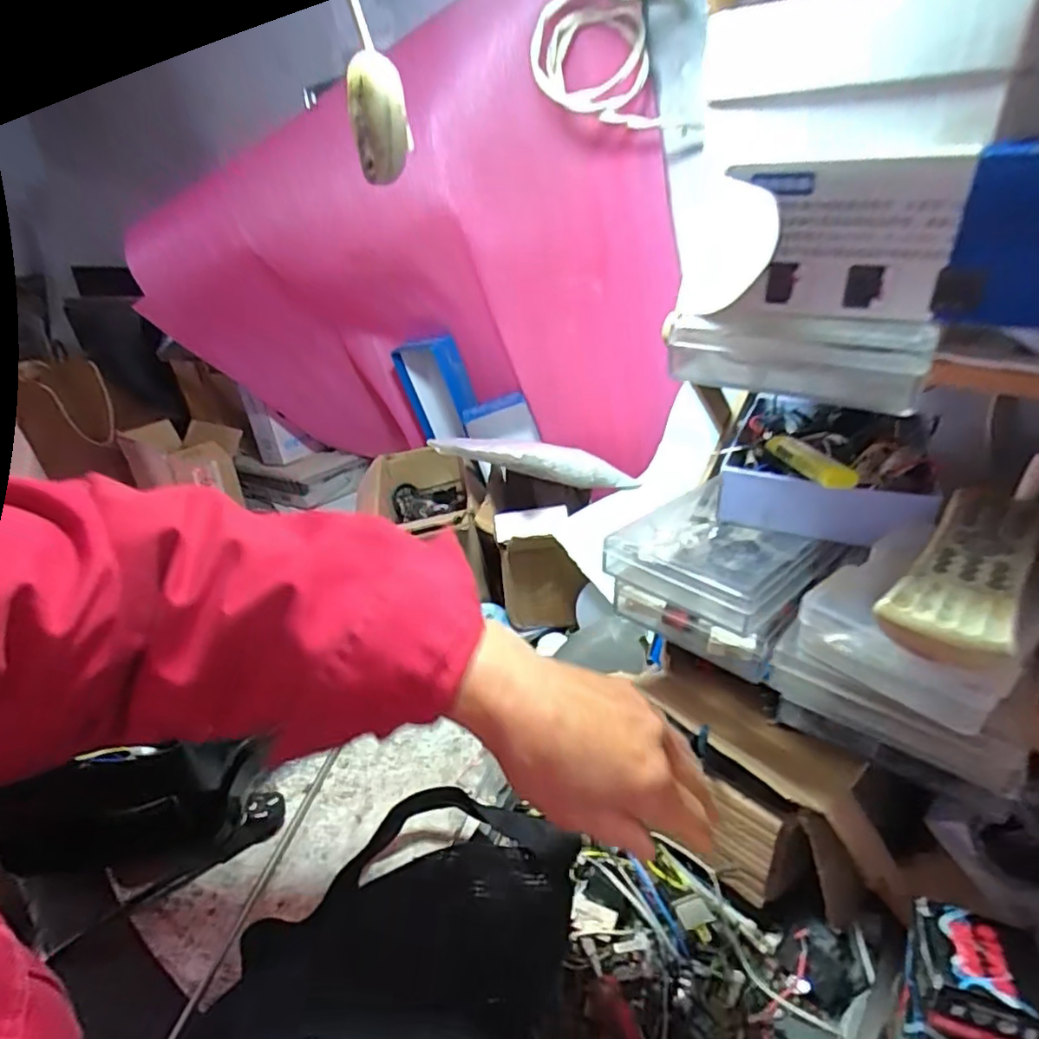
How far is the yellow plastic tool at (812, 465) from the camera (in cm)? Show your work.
Edge pixels: (767, 439), (855, 487)
Physical span across the line of sight ≈ 6.8 cm
Span in the image = √((855 − 767)² + (487 − 439)²) = 100 px
Focal length ≈ 620 px
Distance = focal length × physical span ÷ span in the image = 620 × 6.8 ÷ 100 = 42.2 cm
